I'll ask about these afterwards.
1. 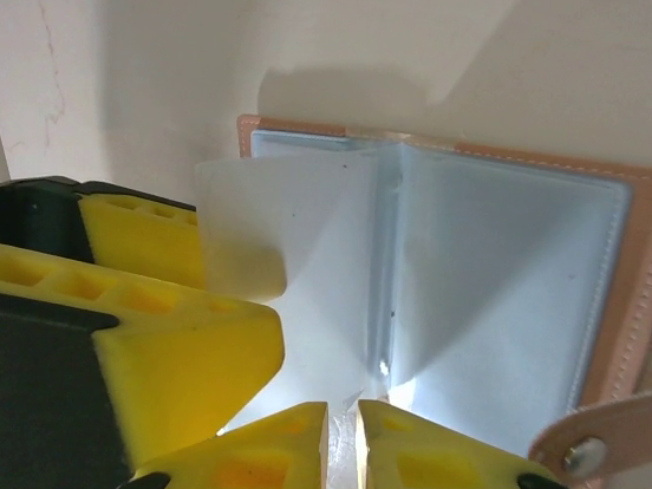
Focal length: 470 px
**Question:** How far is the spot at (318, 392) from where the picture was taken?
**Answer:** 164 millimetres

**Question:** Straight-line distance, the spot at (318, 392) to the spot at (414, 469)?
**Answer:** 98 millimetres

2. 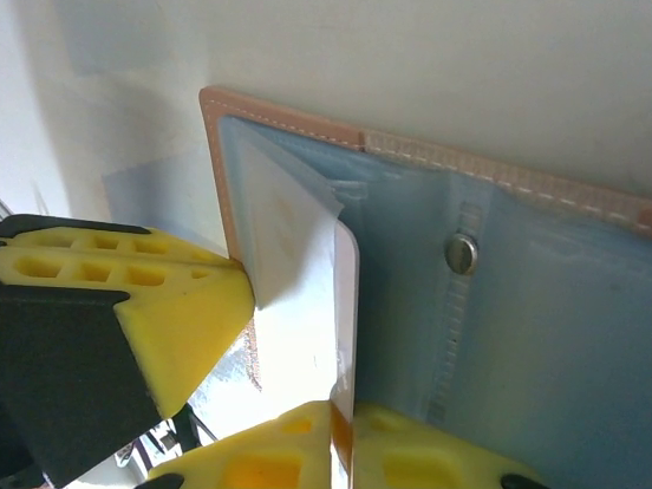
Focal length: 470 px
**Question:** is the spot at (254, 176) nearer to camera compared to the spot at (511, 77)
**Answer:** No

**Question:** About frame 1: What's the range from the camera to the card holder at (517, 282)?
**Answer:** 125 millimetres

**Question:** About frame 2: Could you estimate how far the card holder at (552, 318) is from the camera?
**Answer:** 70 millimetres

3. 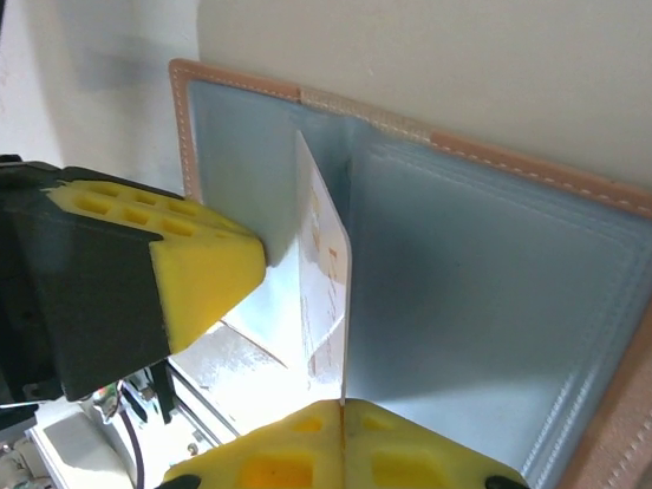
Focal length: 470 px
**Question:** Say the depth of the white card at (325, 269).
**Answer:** 105 millimetres

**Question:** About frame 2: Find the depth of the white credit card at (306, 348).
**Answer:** 125 millimetres

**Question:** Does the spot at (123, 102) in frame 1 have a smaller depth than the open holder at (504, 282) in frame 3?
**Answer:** No

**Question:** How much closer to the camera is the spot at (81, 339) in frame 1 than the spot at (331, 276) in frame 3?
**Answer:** 22 millimetres

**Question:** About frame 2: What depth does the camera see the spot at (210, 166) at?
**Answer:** 136 millimetres

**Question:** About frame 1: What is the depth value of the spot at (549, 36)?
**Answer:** 112 millimetres

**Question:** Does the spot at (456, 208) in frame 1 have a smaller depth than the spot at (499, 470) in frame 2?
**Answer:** No

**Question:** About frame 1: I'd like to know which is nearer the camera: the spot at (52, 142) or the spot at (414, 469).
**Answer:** The spot at (414, 469)

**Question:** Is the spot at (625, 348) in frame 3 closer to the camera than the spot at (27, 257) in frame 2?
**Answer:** Yes

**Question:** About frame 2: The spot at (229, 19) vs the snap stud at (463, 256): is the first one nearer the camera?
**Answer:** No

